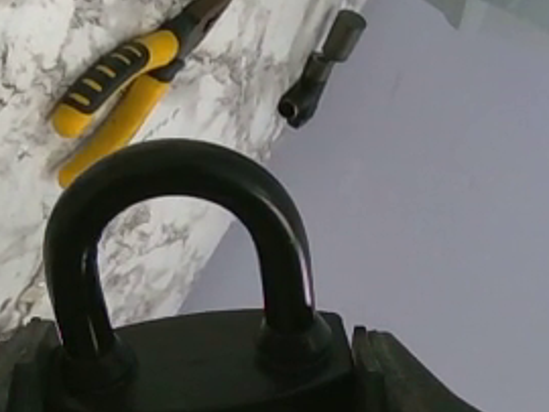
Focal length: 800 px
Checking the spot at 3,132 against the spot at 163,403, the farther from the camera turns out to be the spot at 3,132.
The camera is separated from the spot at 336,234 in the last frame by 86 centimetres.
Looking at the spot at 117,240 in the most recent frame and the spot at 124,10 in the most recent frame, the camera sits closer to the spot at 124,10 in the most recent frame.
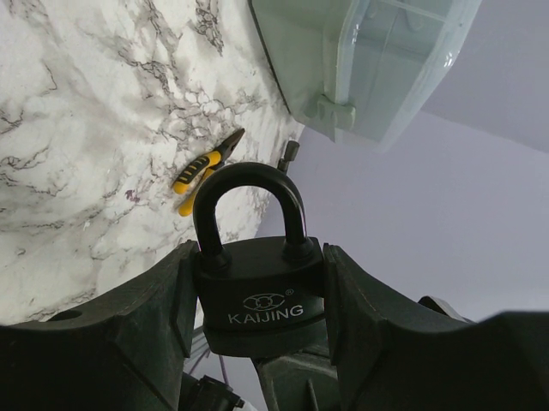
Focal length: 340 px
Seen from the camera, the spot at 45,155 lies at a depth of 20 centimetres.
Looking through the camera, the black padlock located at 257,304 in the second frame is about 13 centimetres away.
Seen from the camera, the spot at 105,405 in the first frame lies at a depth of 13 centimetres.
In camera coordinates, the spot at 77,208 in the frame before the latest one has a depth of 12 centimetres.
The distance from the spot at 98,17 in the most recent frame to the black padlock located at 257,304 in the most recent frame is 19 centimetres.
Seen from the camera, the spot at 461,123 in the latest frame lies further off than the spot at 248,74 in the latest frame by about 46 centimetres.
